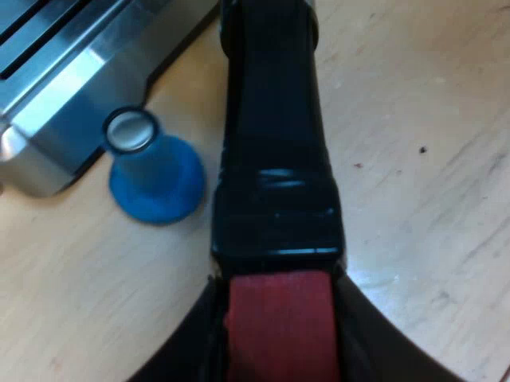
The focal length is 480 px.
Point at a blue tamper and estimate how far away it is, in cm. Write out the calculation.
Position in the image: (156, 175)
Edge pixels: (111, 169), (199, 159)
Apparent size = sqrt((199 - 111)**2 + (169 - 159)**2) = 89 px
Actual size ~ 4.6 cm
Distance from the camera = focal length * actual size / apparent size = 480 * 4.6 / 89 = 24.8 cm
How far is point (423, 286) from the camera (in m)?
0.255
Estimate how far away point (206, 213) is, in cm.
26.5
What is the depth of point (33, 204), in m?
0.264
